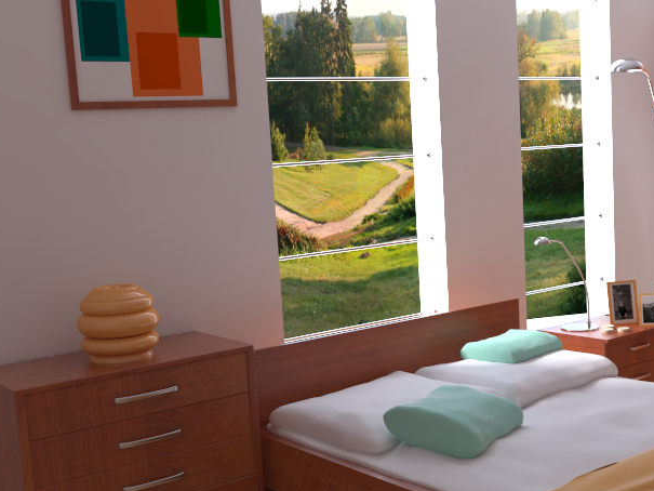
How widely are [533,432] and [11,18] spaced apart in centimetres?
214

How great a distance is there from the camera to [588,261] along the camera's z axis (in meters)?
5.14

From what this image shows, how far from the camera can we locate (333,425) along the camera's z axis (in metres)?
3.10

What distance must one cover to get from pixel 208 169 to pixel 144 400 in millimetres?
964

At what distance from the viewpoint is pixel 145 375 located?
300 centimetres

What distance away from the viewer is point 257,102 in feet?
12.1

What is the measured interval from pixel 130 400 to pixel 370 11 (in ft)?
13.5

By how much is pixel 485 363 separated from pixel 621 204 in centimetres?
171

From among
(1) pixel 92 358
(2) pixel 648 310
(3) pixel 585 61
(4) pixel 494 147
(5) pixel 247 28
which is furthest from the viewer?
(3) pixel 585 61

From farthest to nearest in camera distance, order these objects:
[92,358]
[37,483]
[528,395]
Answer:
[528,395]
[92,358]
[37,483]

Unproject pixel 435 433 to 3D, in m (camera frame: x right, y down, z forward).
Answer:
(0.33, 0.57, 2.90)

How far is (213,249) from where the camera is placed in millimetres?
3592

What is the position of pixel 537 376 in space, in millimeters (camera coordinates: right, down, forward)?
(777, 484, 3514)

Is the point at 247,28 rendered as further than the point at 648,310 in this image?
No

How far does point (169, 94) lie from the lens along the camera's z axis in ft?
11.3

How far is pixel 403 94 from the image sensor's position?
6.54 meters

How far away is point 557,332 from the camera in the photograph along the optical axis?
161 inches

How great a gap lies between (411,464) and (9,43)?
6.05 feet

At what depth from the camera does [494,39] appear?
174 inches

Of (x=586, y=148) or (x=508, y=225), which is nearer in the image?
(x=508, y=225)

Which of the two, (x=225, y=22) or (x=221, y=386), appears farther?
(x=225, y=22)

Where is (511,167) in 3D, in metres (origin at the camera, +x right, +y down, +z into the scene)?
(0.87, -0.37, 4.52)

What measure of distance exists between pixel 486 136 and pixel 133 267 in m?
1.84
